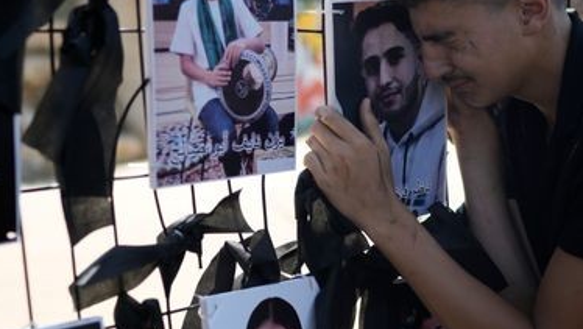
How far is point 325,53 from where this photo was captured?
38.1 inches

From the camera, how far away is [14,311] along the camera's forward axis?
10.5ft

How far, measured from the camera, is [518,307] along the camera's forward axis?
1.08m

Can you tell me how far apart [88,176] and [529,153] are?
0.57 metres

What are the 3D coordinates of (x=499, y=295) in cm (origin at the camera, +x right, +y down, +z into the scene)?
(23, 14, 103)

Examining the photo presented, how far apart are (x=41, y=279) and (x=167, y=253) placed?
3007 millimetres

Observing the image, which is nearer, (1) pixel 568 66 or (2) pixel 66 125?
(2) pixel 66 125

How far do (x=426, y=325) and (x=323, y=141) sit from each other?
0.88 feet

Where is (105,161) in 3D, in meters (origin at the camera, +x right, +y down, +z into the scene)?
(-0.16, 0.00, 0.81)

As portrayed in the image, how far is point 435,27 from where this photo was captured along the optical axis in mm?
988

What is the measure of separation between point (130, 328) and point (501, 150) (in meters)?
0.53

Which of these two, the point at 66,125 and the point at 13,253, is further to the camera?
the point at 13,253

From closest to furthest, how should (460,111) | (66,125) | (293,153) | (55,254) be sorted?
(66,125)
(293,153)
(460,111)
(55,254)

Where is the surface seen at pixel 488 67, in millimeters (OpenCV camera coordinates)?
(211, -104, 1008)

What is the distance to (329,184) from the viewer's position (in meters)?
0.95

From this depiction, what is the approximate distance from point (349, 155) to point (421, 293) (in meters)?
0.16

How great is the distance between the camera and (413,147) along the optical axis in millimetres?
1034

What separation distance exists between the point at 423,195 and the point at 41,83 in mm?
450

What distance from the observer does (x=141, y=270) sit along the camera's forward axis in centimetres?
85

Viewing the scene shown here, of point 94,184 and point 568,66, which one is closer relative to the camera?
point 94,184

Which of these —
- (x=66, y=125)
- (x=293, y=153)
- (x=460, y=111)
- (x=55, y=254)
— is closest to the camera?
(x=66, y=125)

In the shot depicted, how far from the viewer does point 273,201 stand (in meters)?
5.18

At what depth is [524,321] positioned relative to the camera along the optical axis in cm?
97
